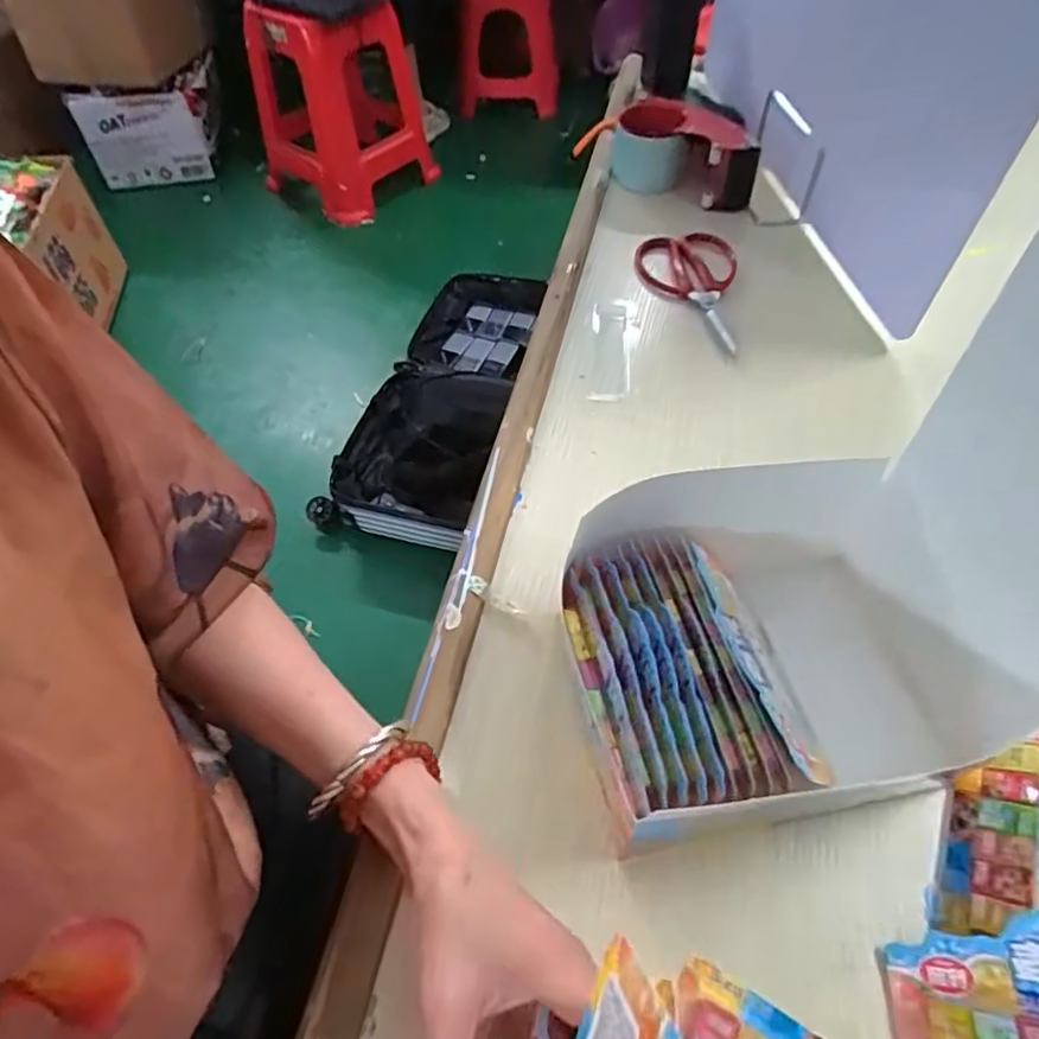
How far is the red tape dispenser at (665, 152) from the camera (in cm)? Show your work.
Endpoints: (614, 133), (757, 167)
Actual size ≈ 16.8 cm
Size in pixels = √((757 − 614)² + (167 − 133)²) = 147 px
Focal length ≈ 670 px
Distance from the camera = focal length × actual size / size in pixels = 670 × 16.8 / 147 = 76.6 cm
